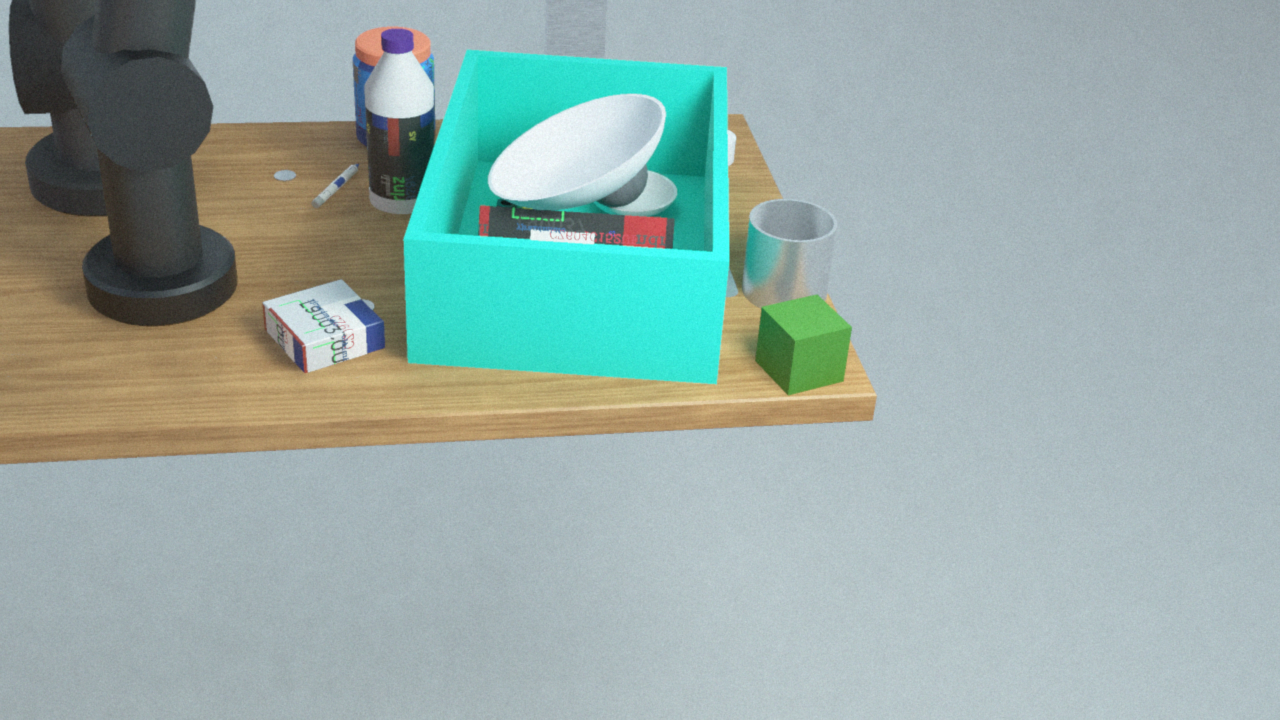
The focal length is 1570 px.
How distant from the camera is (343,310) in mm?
1331

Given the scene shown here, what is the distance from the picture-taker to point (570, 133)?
145.1 cm

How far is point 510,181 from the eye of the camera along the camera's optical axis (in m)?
1.41

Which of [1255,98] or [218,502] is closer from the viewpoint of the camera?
[218,502]

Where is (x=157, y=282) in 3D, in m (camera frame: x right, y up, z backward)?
(-0.411, 0.066, -1.338)

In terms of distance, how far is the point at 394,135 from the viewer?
4.858 ft

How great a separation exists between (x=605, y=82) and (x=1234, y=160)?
265.2 centimetres

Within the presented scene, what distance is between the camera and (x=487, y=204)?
5.080 ft

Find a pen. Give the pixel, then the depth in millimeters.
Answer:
(335, 186), 1552 millimeters

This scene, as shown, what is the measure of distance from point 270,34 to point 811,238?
294.3 centimetres

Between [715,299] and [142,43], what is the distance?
1.622 ft

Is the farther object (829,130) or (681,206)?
(829,130)

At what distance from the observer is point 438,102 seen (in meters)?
3.79

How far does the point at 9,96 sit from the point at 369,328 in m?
2.75

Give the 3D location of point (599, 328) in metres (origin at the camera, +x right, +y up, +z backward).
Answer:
(-0.033, 0.026, -1.294)

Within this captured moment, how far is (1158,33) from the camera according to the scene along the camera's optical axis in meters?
4.42

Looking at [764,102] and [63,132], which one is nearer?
[63,132]

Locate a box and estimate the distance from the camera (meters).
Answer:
(323, 325), 1.310 meters

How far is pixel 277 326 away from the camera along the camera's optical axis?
132.0cm
